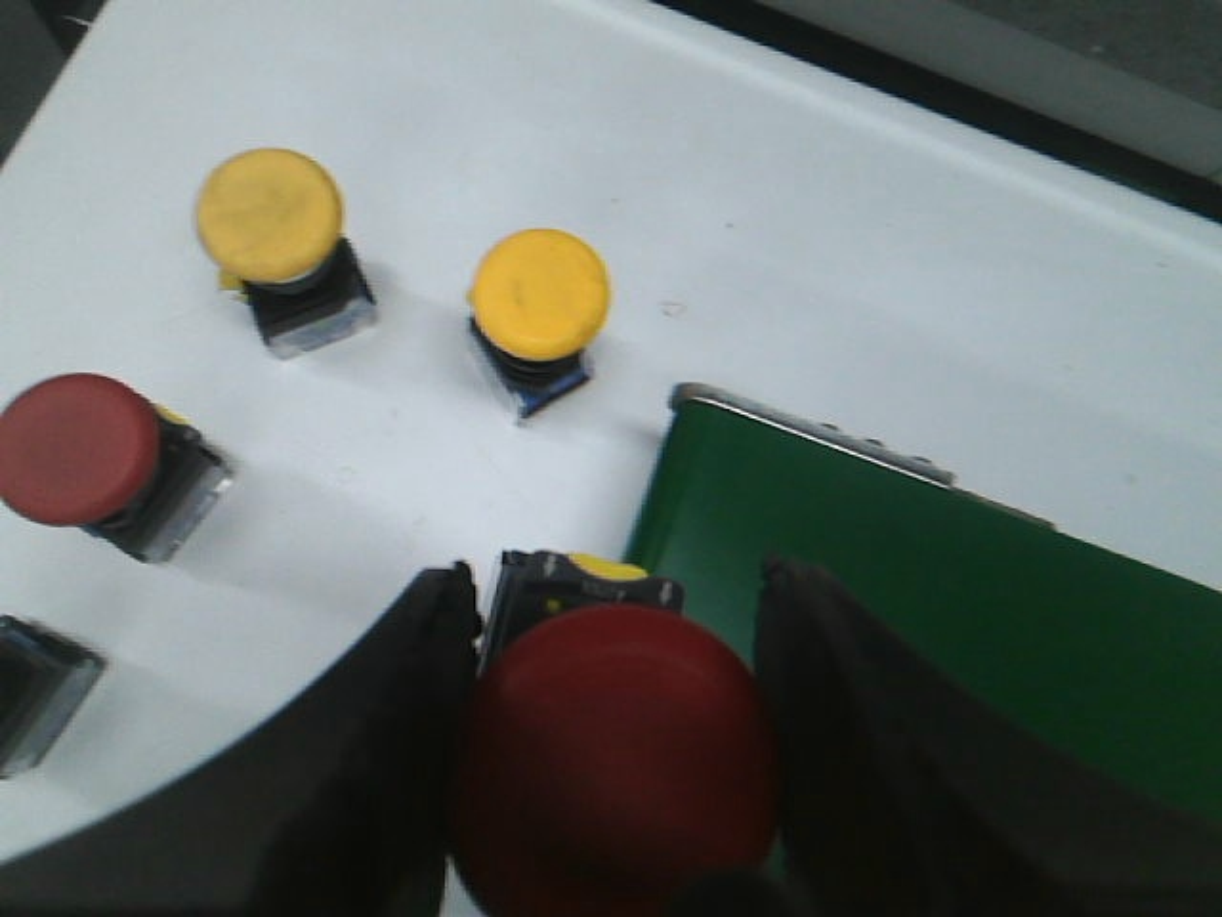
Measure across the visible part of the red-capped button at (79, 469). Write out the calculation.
Actual span ≈ 3.7 cm
Edges: (79, 373), (79, 524)
Apparent span = 524 - 373 = 151 px
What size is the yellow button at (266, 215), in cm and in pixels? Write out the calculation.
Actual span ≈ 3.6 cm
Edges: (197, 215), (340, 215)
Apparent span = 340 - 197 = 143 px
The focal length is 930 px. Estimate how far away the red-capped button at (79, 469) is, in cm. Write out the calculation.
Depth = focal length * actual span / apparent span = 930 * 3.7 / 151 = 22.8 cm
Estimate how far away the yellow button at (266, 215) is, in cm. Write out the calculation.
Depth = focal length * actual span / apparent span = 930 * 3.6 / 143 = 23.4 cm
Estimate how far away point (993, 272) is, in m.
0.358
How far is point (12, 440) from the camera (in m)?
0.226
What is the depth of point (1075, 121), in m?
0.363
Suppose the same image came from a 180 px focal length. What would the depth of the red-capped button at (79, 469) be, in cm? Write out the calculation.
Depth = focal length * actual span / apparent span = 180 * 3.7 / 151 = 4.4 cm
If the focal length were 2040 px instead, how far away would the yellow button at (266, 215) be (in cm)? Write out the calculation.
Depth = focal length * actual span / apparent span = 2040 * 3.6 / 143 = 51.4 cm
